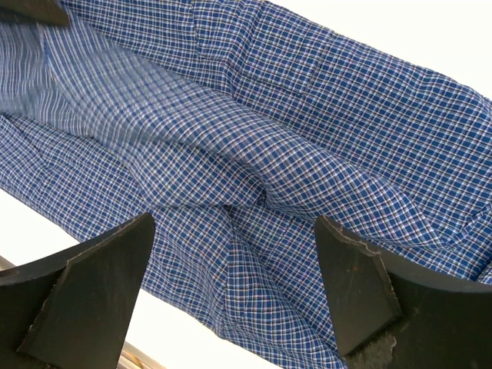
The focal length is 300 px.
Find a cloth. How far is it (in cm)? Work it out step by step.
Position in the image: (301, 124)
Opposite edges: (176, 305), (298, 16)
Size in the image = sqrt((298 - 176)^2 + (305 - 16)^2) = 314 px
True size: about 27.5 cm
Distance from the camera = focal length * true size / size in the image = 300 * 27.5 / 314 = 26.3 cm
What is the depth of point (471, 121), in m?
0.219
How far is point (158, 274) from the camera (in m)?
0.276
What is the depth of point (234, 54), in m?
0.252
